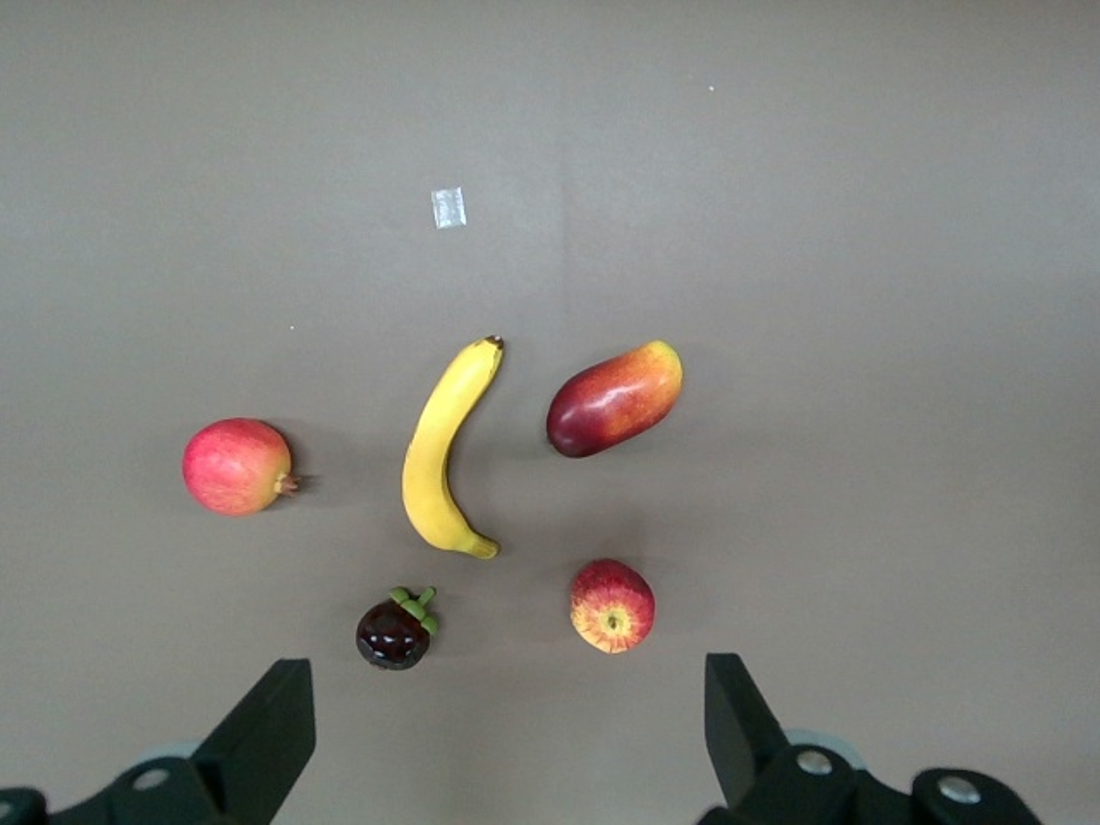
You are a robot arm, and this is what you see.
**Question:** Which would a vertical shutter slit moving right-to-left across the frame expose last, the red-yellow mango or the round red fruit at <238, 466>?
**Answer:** the round red fruit

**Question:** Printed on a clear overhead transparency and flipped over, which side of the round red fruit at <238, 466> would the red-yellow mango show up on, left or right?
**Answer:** left

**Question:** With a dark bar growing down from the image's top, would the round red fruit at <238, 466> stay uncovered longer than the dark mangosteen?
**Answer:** no

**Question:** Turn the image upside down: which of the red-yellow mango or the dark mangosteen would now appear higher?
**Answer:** the dark mangosteen

